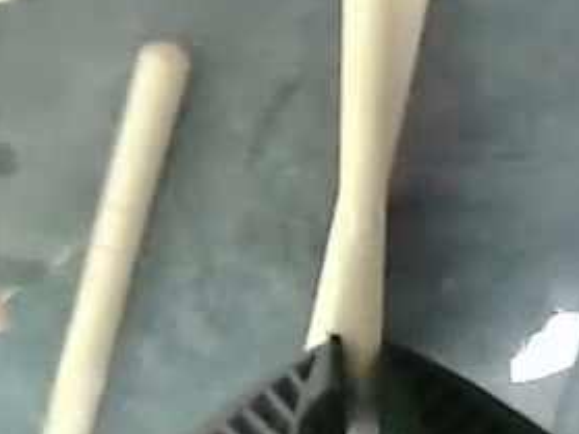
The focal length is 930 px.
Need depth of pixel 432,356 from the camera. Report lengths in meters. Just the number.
0.126
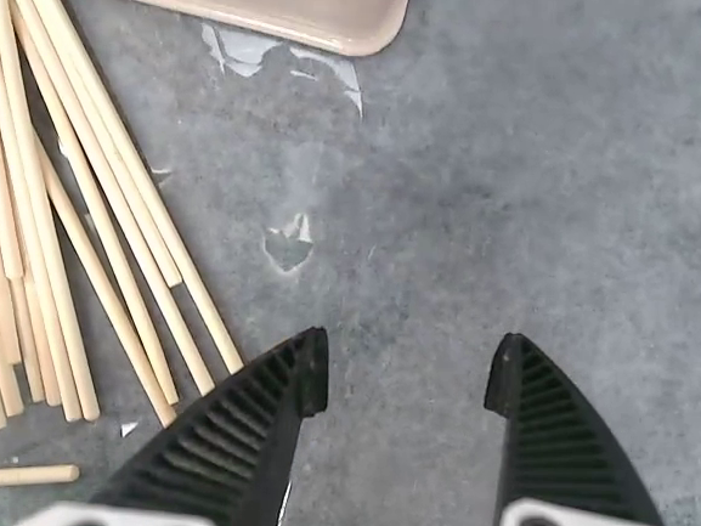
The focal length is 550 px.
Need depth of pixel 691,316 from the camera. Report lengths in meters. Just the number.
0.212
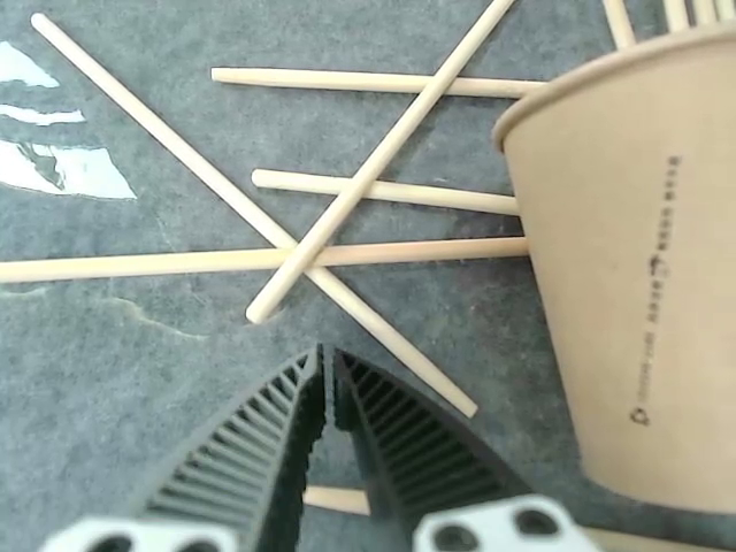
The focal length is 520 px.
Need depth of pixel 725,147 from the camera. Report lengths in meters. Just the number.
0.082
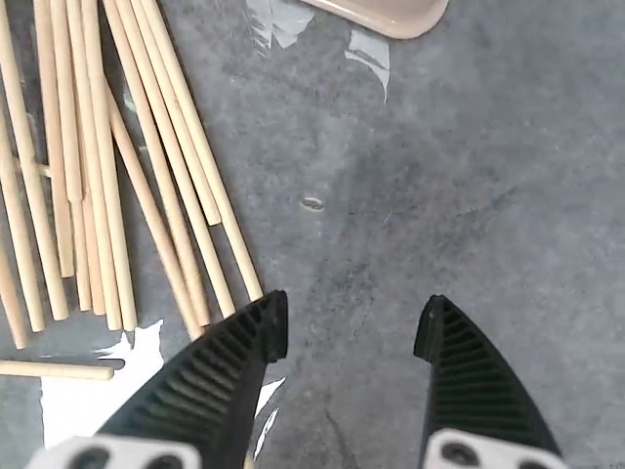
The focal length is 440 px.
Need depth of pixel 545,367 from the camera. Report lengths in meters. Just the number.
0.197
